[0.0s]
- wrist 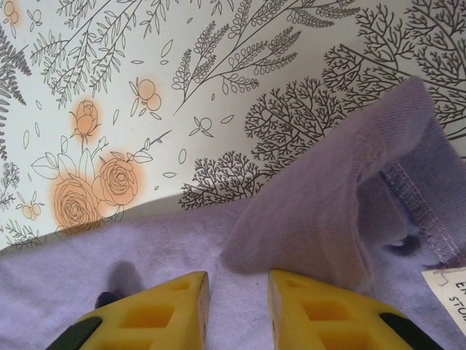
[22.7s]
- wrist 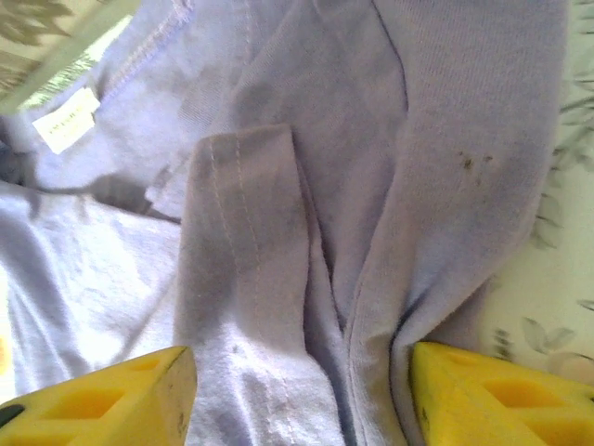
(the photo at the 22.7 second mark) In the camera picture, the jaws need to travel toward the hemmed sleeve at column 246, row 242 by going up.
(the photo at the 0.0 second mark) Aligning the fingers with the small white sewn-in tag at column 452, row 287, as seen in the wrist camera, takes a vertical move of 0.6 cm down.
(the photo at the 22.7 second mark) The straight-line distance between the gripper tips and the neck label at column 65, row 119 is 17.3 cm.
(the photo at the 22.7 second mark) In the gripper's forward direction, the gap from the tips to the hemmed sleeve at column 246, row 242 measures 2.8 cm.
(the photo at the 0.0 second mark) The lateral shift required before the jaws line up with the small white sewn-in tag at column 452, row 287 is 7.5 cm right.
